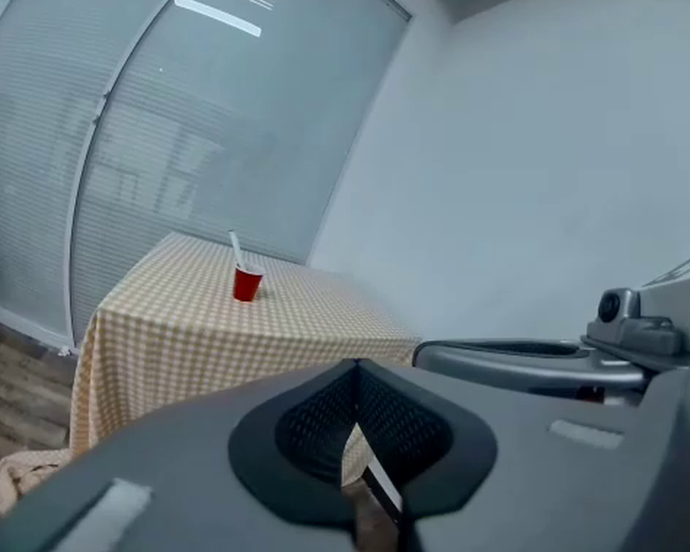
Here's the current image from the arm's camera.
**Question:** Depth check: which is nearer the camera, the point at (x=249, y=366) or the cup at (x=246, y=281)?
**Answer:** the point at (x=249, y=366)

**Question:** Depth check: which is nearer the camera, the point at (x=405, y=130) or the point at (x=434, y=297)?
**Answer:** the point at (x=434, y=297)

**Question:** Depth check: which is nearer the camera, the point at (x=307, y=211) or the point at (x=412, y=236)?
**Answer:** the point at (x=412, y=236)

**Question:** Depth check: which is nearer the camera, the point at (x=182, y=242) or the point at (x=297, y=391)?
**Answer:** the point at (x=297, y=391)

